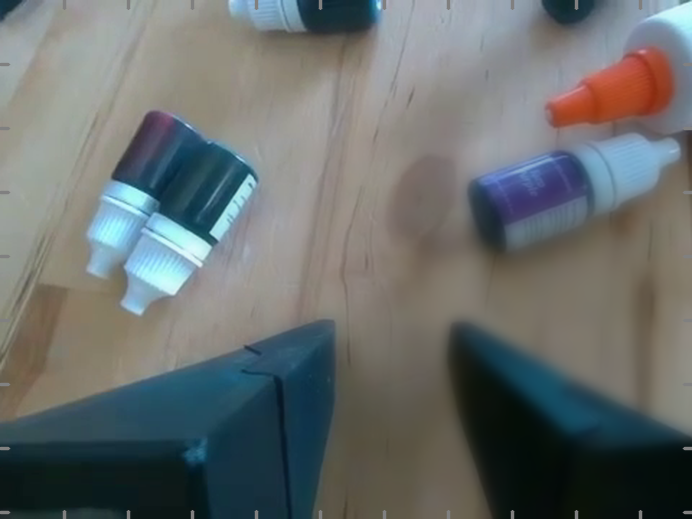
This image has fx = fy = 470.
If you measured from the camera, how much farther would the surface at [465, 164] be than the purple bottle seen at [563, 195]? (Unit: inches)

0.8 inches

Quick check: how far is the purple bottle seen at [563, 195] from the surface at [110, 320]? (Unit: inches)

4.8 inches

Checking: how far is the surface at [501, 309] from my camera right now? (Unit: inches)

4.4 inches

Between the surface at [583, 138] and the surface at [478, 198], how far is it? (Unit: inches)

1.5 inches

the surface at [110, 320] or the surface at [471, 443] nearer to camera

The surface at [471, 443]

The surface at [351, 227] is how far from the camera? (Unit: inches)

5.0 inches

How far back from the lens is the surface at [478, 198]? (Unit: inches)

4.4 inches

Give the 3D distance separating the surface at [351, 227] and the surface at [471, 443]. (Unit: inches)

2.4 inches

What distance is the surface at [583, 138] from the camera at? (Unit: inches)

4.9 inches

